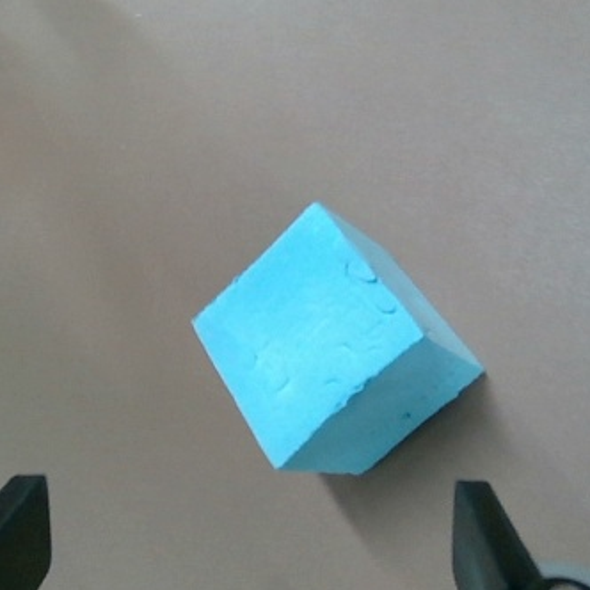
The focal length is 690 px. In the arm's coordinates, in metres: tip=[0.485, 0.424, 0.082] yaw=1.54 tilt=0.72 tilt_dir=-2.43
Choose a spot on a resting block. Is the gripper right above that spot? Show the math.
Resting block: pixel (336, 358)
Going straight down, the gripper lands at: (408, 501)
Offset right in the image ~ 0.005 m (measured parallel to the ground, though from here the point appears left of the landing spot)
Offset up in the image ~ 0.039 m
Image right, in the arm's axes = (cos(yaw), sin(yaw)) = (cos(1.54), sin(1.54)) = (0.031, 1.000)
Image up, in the arm's axes = (-sin(yaw), cos(yaw)) = (-1.000, 0.031)
Move = offset right * image right + offset up * image up = 0.005 * (0.031, 1.000) + 0.039 * (-1.000, 0.031) = (-0.039, 0.006) m
New position = tip + move = (0.485, 0.424) + (-0.039, 0.006) = (0.446, 0.430) m
Distance to move = sqrt((-0.039)**2 + 0.006**2) = 0.039 m
Lined up (within 0.02 m)? 0.039 >= 0.02, so no
